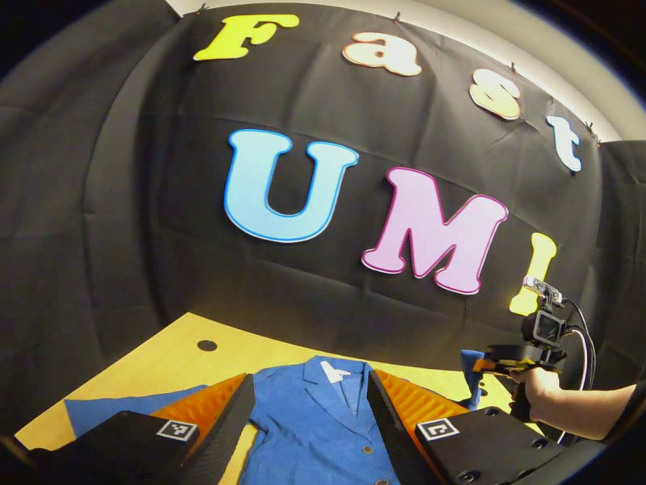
Which sits further from the lens, point [196, 118] or point [154, 340]?

point [196, 118]

Depth estimate for point [412, 178], please. (Unit: centimetres) Round it.

62 cm

Give me the range from the camera to point [249, 178]. (Unit: centimetres) Round it.

62 cm

Report the depth value at point [361, 403]. (Unit: centimetres) Round it.

47 cm

Tell me the distance between the camera and point [139, 338]. (Unit: centimetres) Round it.

72 cm

